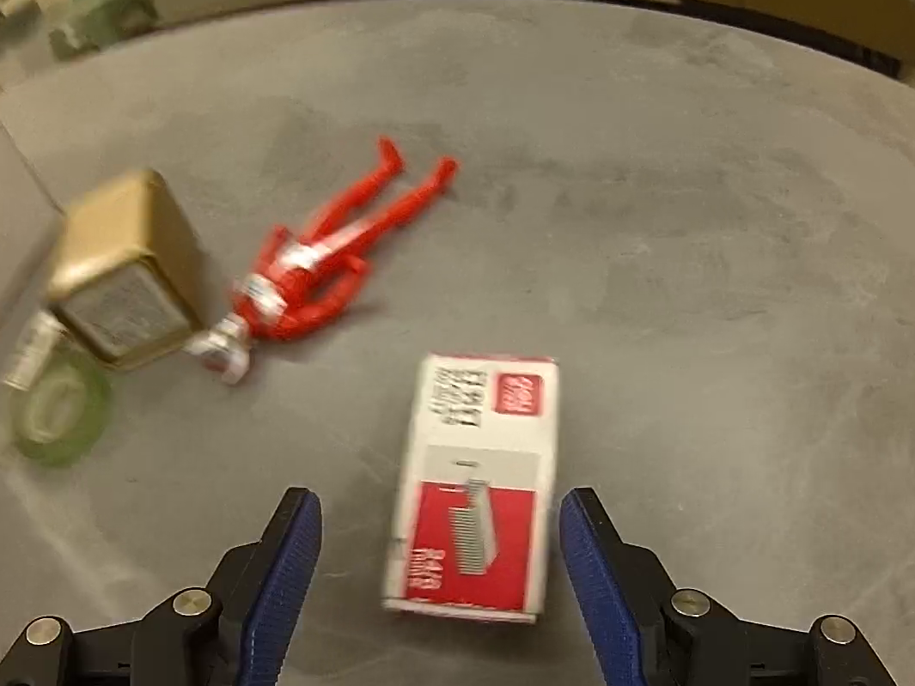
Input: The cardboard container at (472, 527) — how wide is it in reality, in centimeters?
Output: The true width of the cardboard container at (472, 527) is 3.5cm.
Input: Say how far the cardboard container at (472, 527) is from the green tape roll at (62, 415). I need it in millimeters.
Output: distance from the cardboard container at (472, 527) to the green tape roll at (62, 415) is roughly 167mm
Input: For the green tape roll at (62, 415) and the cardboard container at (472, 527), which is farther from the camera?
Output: Between the green tape roll at (62, 415) and the cardboard container at (472, 527), the object deeper in the scene is the green tape roll.
